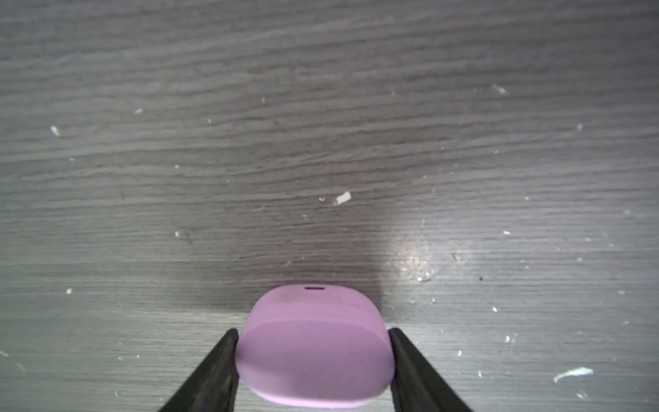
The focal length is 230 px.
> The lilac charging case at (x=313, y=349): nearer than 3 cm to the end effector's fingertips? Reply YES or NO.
YES
